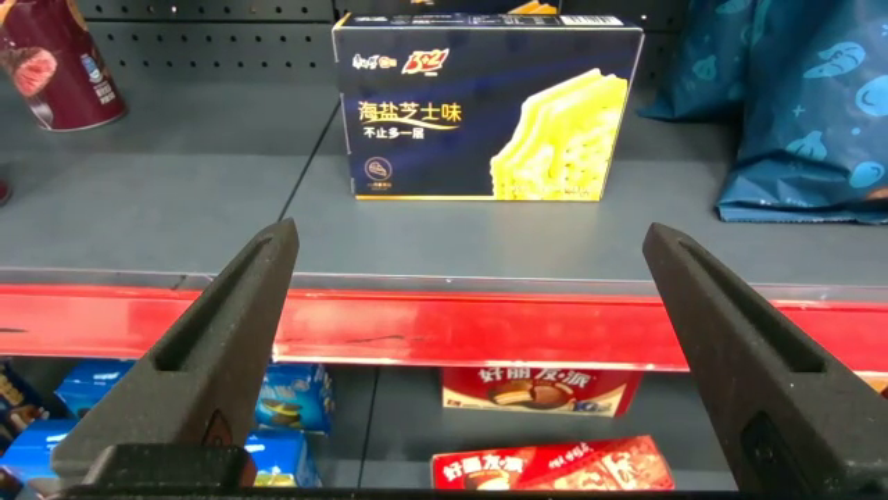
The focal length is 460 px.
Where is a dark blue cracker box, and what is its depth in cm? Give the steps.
Pixel: (486, 109)
Endpoints: (342, 104), (626, 104)
Size in pixels = 626 − 342 = 284 px
Physical size ≈ 16.6 cm
Distance = focal length × physical size / size in pixels = 460 × 16.6 / 284 = 26.9 cm
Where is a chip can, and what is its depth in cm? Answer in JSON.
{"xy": [63, 70], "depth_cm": 36.1}
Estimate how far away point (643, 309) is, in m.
0.240
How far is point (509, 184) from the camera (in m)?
0.294
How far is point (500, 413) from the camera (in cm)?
62.7
